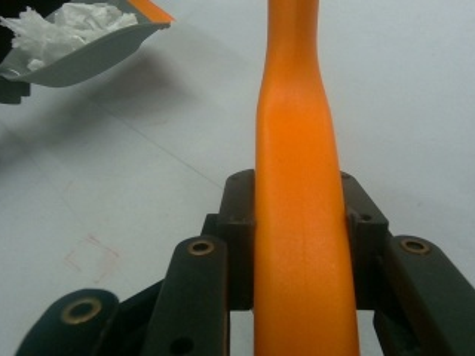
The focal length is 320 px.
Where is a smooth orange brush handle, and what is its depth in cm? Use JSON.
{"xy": [305, 313], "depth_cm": 6.8}
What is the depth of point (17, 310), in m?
0.228
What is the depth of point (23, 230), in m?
0.278
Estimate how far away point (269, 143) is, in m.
0.092
